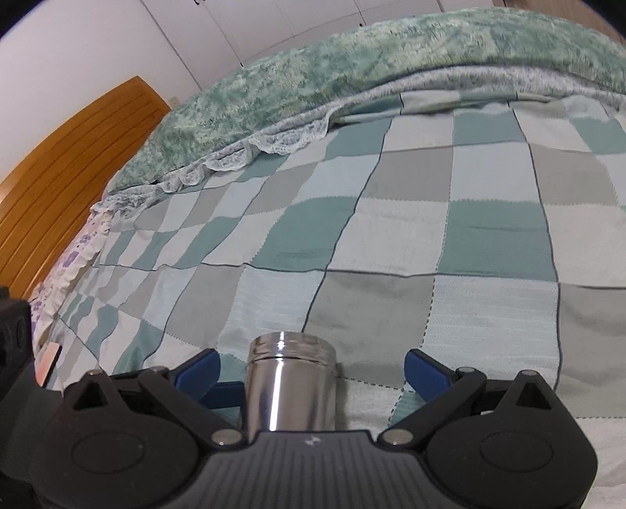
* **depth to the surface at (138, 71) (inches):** 49.4
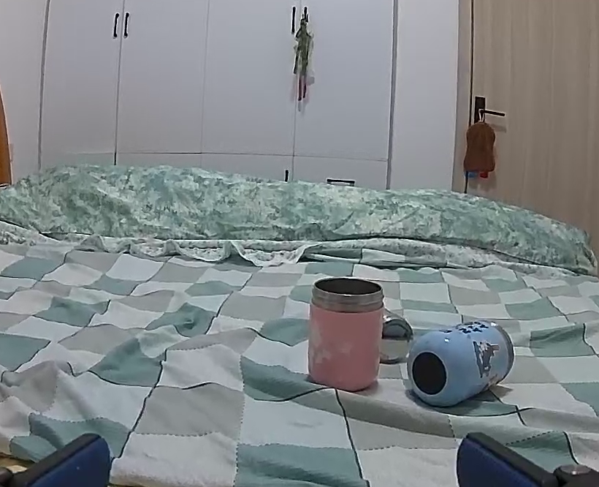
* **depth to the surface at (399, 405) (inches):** 19.8
